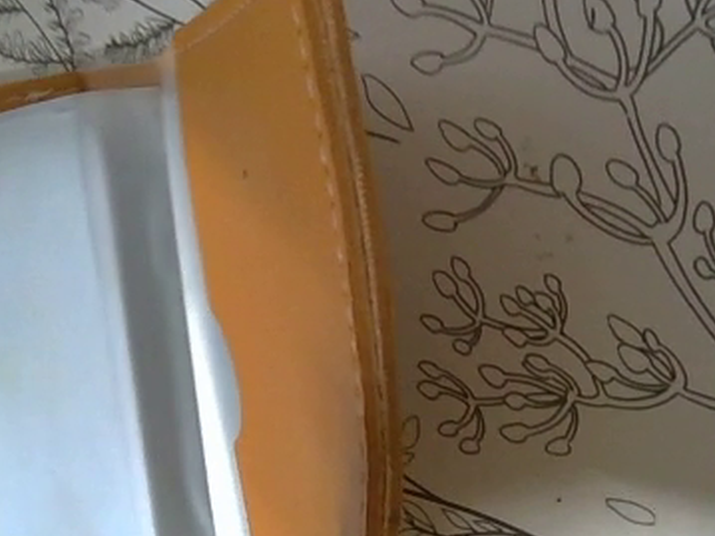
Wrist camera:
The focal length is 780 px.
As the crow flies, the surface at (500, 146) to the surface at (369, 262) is 4.0 centimetres.
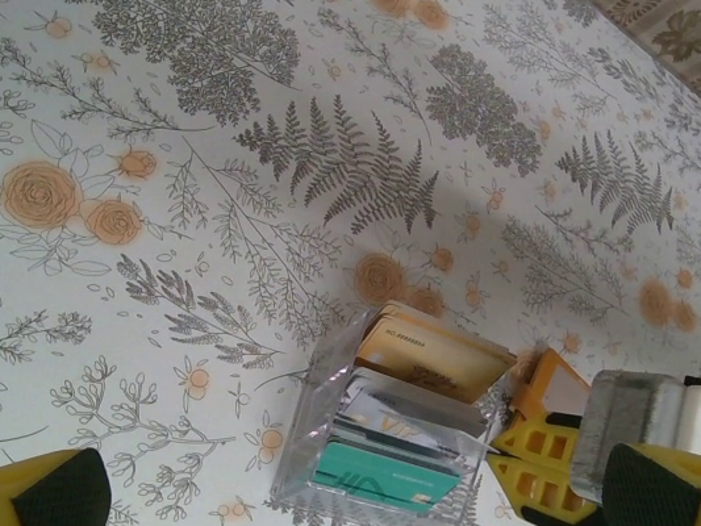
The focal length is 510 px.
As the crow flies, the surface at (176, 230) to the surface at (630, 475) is 28.1 centimetres.
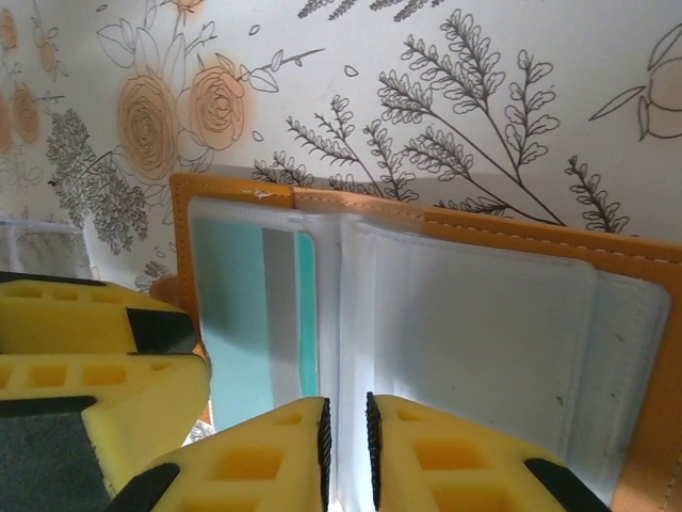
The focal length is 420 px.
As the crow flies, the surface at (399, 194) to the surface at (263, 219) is 4.0 centimetres.
